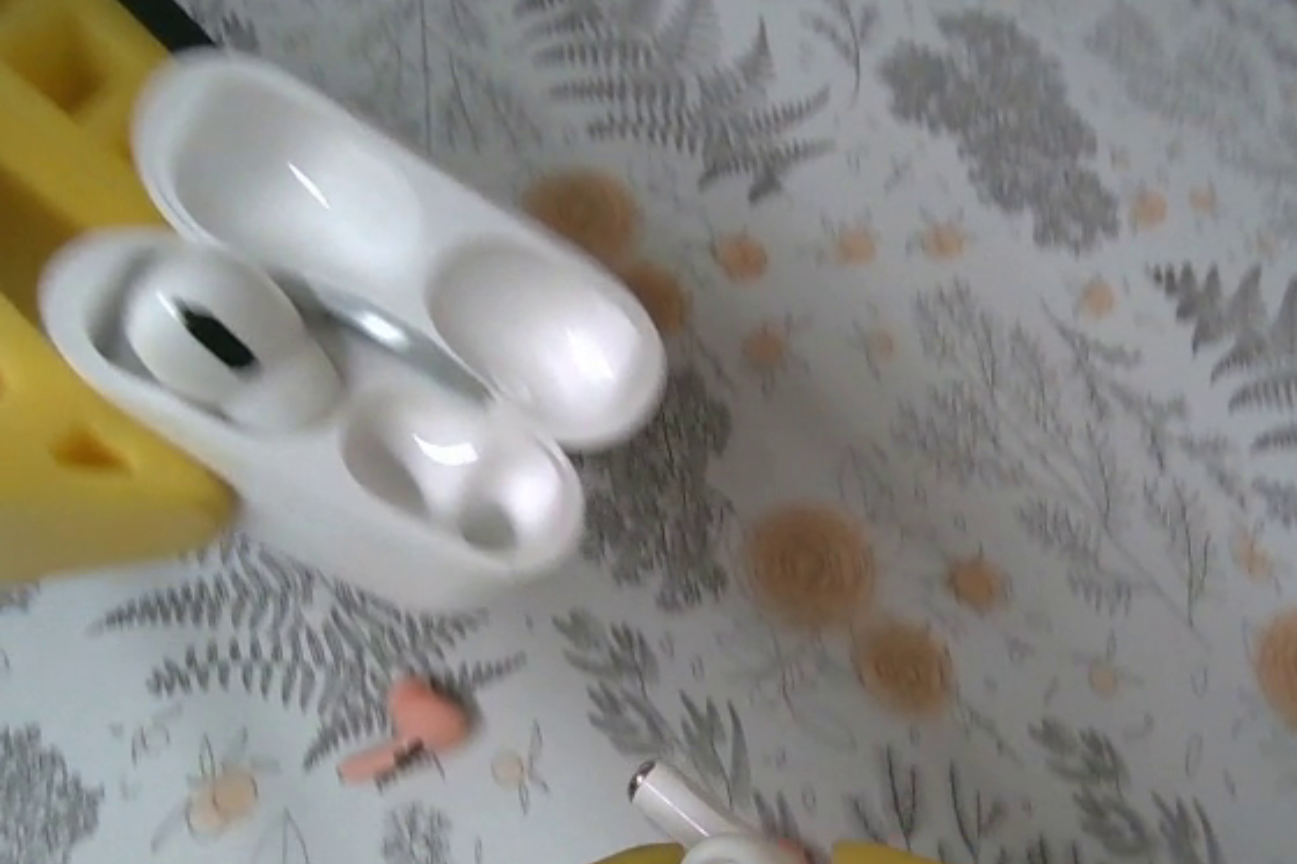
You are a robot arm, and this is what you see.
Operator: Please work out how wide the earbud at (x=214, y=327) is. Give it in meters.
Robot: The earbud at (x=214, y=327) has a width of 0.015 metres.
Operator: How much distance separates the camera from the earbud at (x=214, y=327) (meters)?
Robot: The earbud at (x=214, y=327) is at a depth of 0.088 metres.
